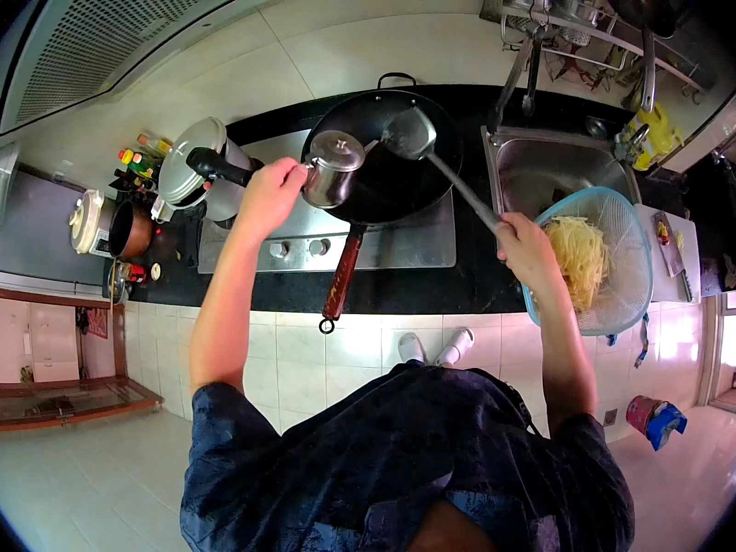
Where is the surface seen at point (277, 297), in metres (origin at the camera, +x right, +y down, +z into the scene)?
(-0.239, 0.057, 0.717)

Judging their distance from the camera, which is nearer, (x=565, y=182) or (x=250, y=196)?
(x=250, y=196)

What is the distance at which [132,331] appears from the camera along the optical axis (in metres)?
1.797

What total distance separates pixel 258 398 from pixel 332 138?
1.518 m

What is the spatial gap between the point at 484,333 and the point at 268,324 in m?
1.152

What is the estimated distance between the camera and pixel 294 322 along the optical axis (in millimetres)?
1489

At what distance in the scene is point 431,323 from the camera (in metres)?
1.346

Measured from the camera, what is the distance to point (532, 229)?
325 millimetres

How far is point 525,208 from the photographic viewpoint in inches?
31.05

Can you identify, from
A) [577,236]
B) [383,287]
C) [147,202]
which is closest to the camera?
[577,236]

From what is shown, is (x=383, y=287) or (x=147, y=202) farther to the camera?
(x=147, y=202)

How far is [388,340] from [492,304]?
0.812 m

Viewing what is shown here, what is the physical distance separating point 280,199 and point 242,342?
7.53 inches

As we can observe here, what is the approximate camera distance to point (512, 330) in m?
1.236

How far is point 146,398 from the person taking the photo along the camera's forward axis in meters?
1.619

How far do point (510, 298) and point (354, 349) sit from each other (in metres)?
0.944

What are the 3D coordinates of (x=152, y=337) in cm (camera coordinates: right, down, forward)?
(-170.7, 48.7, 172.4)

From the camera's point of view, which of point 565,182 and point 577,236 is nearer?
point 577,236

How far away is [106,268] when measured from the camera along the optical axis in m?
0.973

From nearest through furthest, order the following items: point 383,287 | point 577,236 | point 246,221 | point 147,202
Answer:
point 246,221 → point 577,236 → point 383,287 → point 147,202

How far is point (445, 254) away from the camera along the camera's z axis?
0.626m

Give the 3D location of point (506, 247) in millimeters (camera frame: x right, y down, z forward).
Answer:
(187, -38, 347)

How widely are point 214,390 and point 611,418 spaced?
178.5 cm
